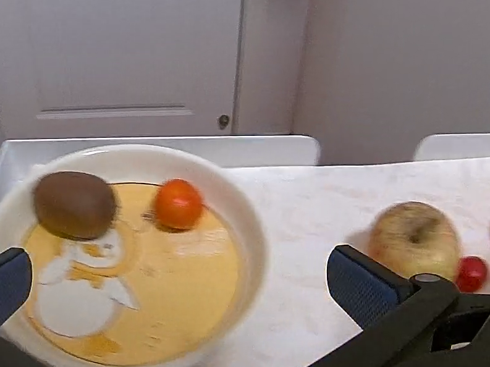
Prompt: In image pixels, stepping by dx = x of the kiwi minus x of the small orange at (180,204) moves you which way, right or left?
Response: Left.

Prompt: To swap the kiwi and the small orange at (180,204), which way should someone at the camera slide the small orange at (180,204), left or right?
Response: Left.

